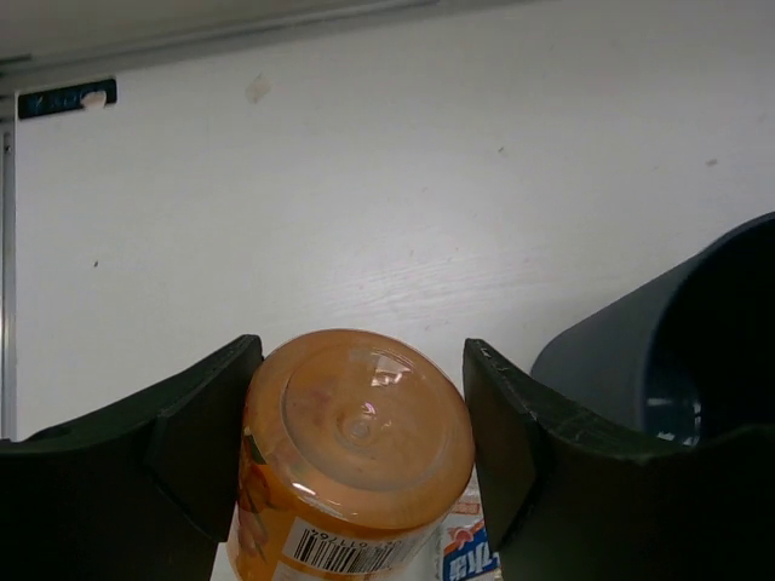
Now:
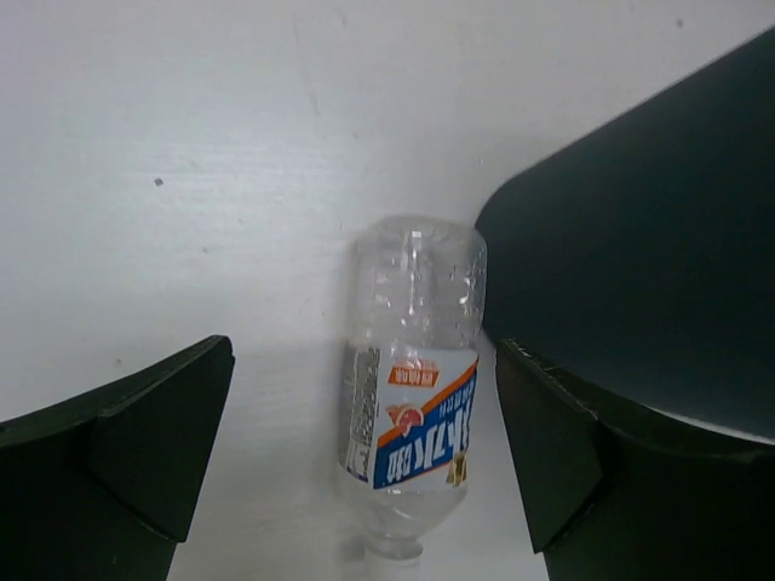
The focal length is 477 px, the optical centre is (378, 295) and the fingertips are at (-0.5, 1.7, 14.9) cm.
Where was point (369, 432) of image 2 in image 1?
[438, 545]
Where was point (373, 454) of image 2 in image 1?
[441, 560]
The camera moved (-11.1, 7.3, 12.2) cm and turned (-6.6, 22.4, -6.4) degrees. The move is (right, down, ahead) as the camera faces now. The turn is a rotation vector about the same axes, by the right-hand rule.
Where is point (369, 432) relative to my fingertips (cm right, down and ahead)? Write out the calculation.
In image 1: (438, 545)
Lens distortion: small
With the camera's turn undone = (438, 545) rotated by (6.6, -22.4, 6.4) degrees = (225, 481)
Parallax in x = 225 - 369 = -144 px
Pixels from centre = 225 - 378 = -153 px
Depth = (focal length × move right - pixels from centre × move ahead) / parallax = (477 × (-11.1) - (-153) × 12.2) / (-144) = (-5294.7 - (-1866.6)) / (-144) = -3428.1 / (-144) = 23.8 cm
Right of the camera = (x - centre x) × depth / focal length = (369 - 378) × 23.8 / 477 = -0.4 cm
Down from the camera = (y - centre y) × depth / focal length = (432 - 295) × 23.8 / 477 = 6.8 cm
Offset = (right, down, depth) - fingertips = (-0.4, 6.8, 23.8) - (-0.5, 1.7, 14.9) = (0.1, 5.1, 8.9) cm
Would the fingertips close on that exact spot? no
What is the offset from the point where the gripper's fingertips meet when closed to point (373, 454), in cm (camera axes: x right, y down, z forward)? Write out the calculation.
In image 1: (441, 560)
Lens distortion: small
With the camera's turn undone = (441, 560) rotated by (6.6, -22.4, 6.4) degrees = (226, 495)
Parallax in x = 226 - 373 = -147 px
Pixels from centre = 226 - 378 = -152 px
Depth = (focal length × move right - pixels from centre × move ahead) / parallax = (477 × (-11.1) - (-152) × 12.2) / (-147) = (-5294.7 - (-1854.4)) / (-147) = -3440.3 / (-147) = 23.4 cm
Right of the camera = (x - centre x) × depth / focal length = (373 - 378) × 23.4 / 477 = -0.2 cm
Down from the camera = (y - centre y) × depth / focal length = (454 - 295) × 23.4 / 477 = 7.8 cm
Offset = (right, down, depth) - fingertips = (-0.2, 7.8, 23.4) - (-0.5, 1.7, 14.9) = (0.3, 6.1, 8.5) cm
Would the fingertips close on that exact spot? no
